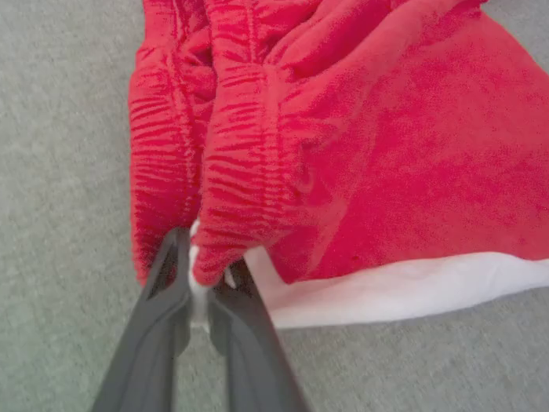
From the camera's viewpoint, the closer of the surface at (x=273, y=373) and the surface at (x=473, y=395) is the surface at (x=273, y=373).
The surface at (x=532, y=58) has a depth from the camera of 11 inches.
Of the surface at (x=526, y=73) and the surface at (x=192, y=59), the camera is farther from the surface at (x=526, y=73).
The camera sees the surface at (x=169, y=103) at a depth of 5 inches.
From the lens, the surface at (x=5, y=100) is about 5 inches away.
